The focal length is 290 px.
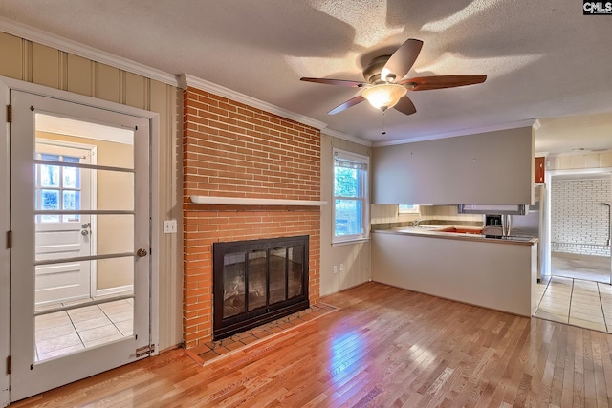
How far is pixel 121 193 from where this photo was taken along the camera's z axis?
7.59 ft

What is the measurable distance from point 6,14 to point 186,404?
8.76 ft

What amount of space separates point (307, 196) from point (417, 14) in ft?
8.08

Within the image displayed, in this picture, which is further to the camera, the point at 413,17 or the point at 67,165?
the point at 67,165

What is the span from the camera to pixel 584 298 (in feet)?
13.7

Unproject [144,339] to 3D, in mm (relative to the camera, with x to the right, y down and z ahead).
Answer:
(-1363, 1148, 2420)

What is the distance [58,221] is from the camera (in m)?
2.06

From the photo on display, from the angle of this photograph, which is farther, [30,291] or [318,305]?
[318,305]

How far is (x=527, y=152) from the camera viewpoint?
138 inches

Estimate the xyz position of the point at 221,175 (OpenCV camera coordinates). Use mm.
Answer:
(-832, -282, 2812)

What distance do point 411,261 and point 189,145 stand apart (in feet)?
11.8

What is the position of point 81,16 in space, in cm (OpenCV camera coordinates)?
(-135, -113, 172)

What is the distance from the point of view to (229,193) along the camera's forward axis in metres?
2.88

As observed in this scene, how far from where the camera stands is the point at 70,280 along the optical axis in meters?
2.08

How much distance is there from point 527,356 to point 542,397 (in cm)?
63

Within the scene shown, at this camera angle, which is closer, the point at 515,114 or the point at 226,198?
the point at 226,198

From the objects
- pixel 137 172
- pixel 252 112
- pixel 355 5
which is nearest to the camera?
pixel 355 5

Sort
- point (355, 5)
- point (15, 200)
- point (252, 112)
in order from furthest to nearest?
point (252, 112), point (15, 200), point (355, 5)

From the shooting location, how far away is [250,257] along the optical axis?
3084 mm

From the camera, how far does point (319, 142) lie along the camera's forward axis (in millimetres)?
3975

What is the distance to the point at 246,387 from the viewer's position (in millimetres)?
2088

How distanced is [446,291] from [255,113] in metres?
3.57

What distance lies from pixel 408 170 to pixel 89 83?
408 cm
